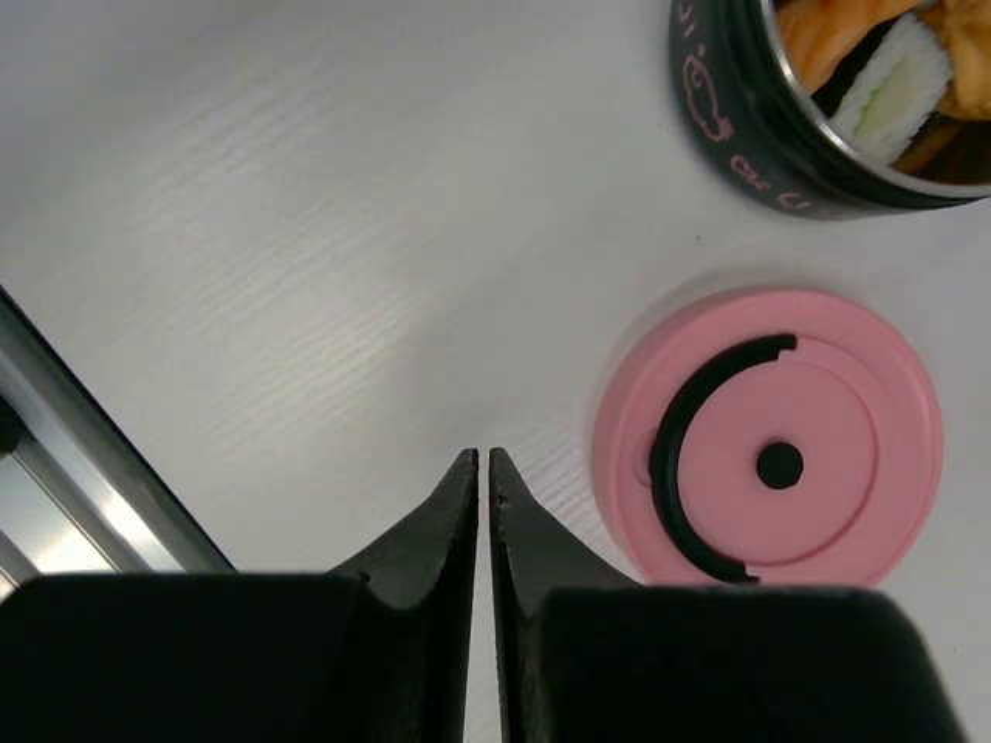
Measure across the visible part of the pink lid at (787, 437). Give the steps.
Real span ≈ 13.0 cm
Edges: (595, 436), (940, 438)
Span in the image = √((940 − 595)² + (438 − 436)²) = 345 px
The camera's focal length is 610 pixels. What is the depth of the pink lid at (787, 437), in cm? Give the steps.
Distance from the camera = focal length × real span ÷ span in the image = 610 × 13.0 ÷ 345 = 23.0 cm
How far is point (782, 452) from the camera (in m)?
0.221
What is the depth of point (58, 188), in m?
0.192
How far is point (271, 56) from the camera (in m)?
0.192
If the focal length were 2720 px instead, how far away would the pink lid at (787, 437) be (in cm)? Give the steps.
Distance from the camera = focal length × real span ÷ span in the image = 2720 × 13.0 ÷ 345 = 102.5 cm
